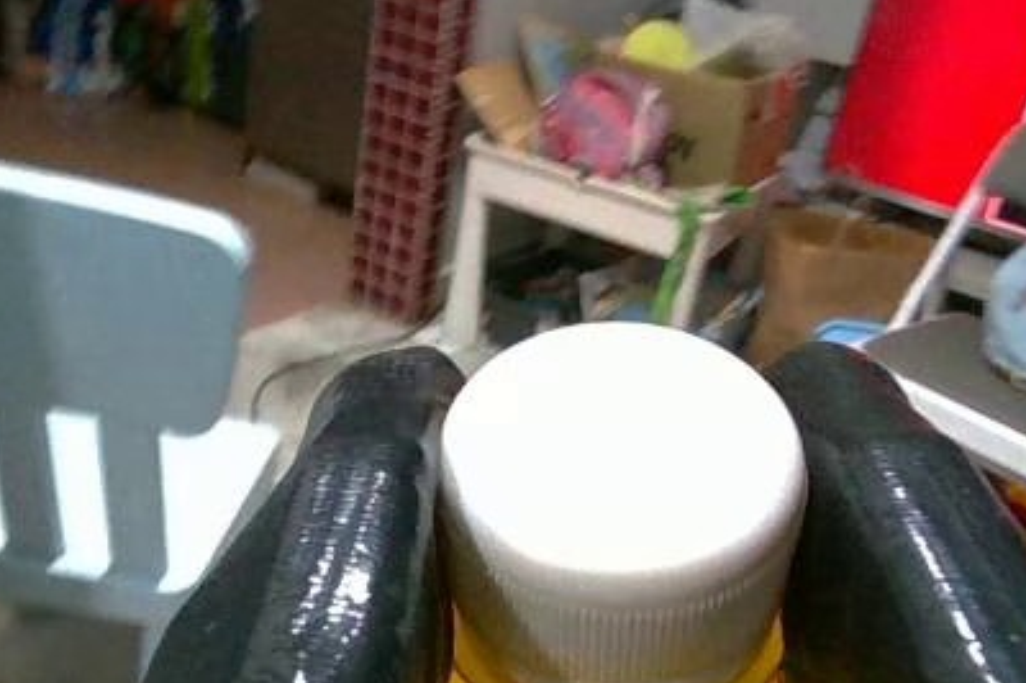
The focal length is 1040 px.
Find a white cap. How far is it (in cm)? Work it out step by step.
Location: (624, 463)
Edge pixels: (450, 522), (798, 522)
Size in pixels = 798 - 450 = 348 px
Real size: about 2.5 cm
Depth = focal length * real size / size in pixels = 1040 * 2.5 / 348 = 7.5 cm
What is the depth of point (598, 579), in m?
0.069
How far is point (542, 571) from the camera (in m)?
0.071
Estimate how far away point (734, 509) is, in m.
0.071
